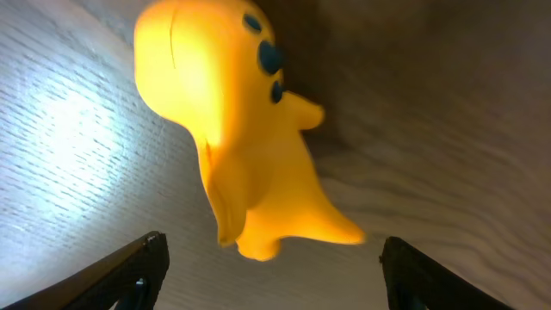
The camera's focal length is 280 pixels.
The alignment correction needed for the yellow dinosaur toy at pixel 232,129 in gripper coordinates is 18 mm left and 30 mm up.
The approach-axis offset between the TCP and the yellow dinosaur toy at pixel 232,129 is 42 mm.
